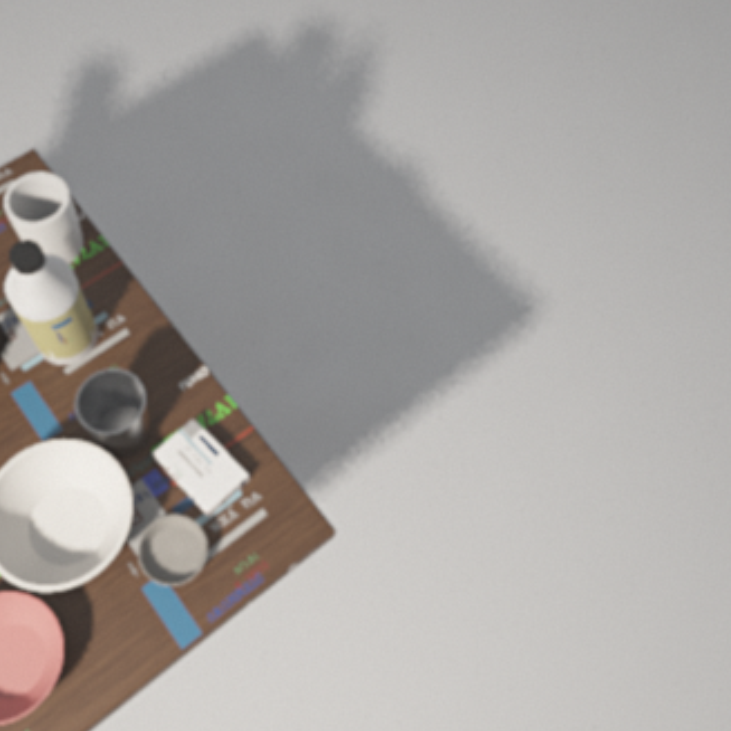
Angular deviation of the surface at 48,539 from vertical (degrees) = 90°
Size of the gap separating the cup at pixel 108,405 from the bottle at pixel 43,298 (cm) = 6.2 cm
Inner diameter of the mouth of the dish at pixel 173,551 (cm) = 6.1 cm
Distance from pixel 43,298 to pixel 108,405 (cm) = 13.9 cm
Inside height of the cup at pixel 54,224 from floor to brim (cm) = 8.7 cm
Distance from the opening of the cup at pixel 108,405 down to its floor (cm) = 8.1 cm
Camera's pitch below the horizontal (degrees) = 66°
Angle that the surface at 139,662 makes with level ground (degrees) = 0°
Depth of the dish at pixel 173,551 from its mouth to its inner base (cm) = 1.6 cm
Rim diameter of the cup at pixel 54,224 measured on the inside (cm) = 5.8 cm
